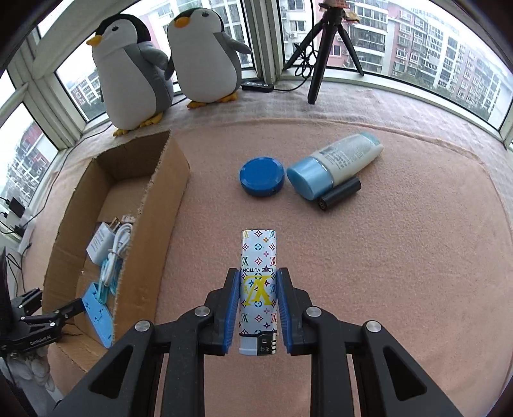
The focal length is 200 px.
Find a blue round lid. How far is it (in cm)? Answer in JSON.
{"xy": [262, 175], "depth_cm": 20.6}
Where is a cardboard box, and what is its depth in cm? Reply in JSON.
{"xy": [138, 178], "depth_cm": 25.0}
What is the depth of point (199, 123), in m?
0.302
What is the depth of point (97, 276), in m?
0.186
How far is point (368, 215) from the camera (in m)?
0.182
